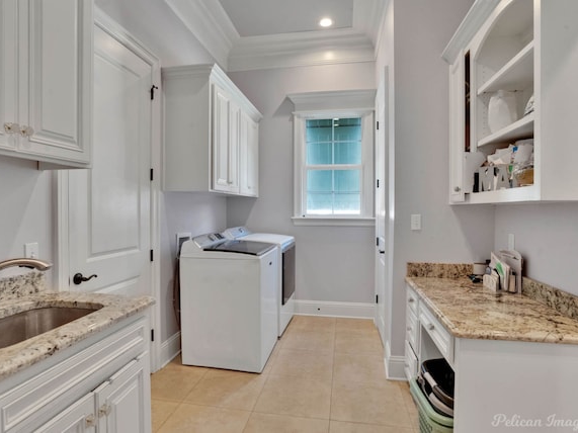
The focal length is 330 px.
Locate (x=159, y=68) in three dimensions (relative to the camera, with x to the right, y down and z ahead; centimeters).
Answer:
(-101, -115, 254)

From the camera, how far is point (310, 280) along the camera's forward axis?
394 cm

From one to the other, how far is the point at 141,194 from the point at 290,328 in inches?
81.8

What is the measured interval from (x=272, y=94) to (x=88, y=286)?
297 centimetres

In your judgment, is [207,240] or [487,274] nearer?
[487,274]

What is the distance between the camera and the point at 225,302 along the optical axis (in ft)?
8.53

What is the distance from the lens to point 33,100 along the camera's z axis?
1.19 m

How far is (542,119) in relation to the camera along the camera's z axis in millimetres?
1350

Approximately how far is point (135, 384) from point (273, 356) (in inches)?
64.8

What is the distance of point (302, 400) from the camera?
87.9 inches

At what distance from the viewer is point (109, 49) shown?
2.02 meters

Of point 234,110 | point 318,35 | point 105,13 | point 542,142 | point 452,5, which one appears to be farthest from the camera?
point 318,35

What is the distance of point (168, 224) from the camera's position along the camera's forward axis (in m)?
2.70

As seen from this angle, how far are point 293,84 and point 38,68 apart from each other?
3.08 meters

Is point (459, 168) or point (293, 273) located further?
point (293, 273)

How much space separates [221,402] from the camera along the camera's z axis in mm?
2198

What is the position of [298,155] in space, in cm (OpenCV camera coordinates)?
(11, -73, 395)

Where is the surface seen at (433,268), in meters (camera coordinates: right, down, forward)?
(1.03, 0.37, 2.40)

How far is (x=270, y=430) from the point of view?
1.92 m

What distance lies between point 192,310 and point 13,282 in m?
1.37

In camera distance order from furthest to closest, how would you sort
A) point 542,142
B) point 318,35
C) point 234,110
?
1. point 318,35
2. point 234,110
3. point 542,142

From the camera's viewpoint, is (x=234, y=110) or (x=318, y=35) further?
(x=318, y=35)

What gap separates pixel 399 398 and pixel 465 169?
1.56 m
